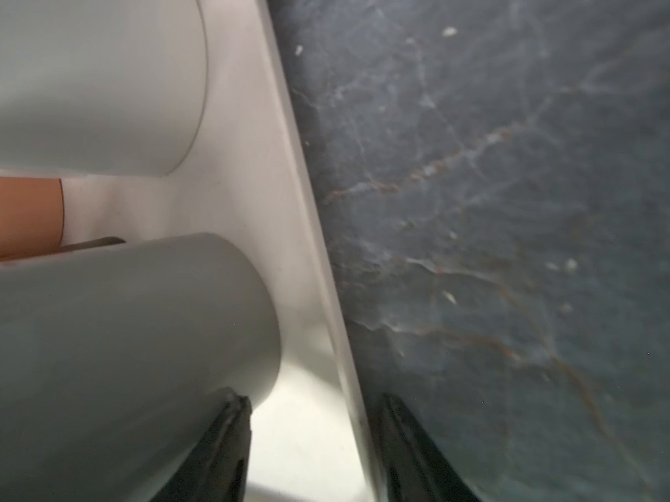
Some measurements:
Can you tell how far the grey mug seen at (96, 347) is from the camera? I need it in millimeters. Answer in a sentence.
Answer:
I'd say 61 mm.
Given 79 mm, is pixel (222, 194) nearer the camera than that? (Y/N)
Answer:
N
Is pixel (537, 368) further away from the camera than pixel (279, 147)? (Y/N)
Answer:
N
